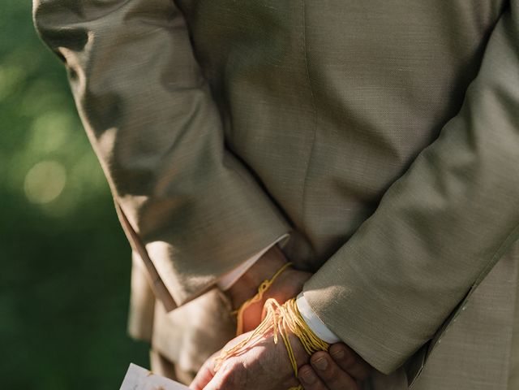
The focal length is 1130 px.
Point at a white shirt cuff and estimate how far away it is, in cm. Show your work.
Position in the image: (244, 266)
Opposite edges: (218, 287), (288, 233)
Size in pixels = sqrt((288 - 218)**2 + (287 - 233)**2) = 88 px
Real size ~ 8.0 cm
Depth = focal length * real size / size in pixels = 1130 * 8.0 / 88 = 102.7 cm
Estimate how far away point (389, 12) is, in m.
0.935
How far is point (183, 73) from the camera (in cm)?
102.1
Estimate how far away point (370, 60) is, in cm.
94.9
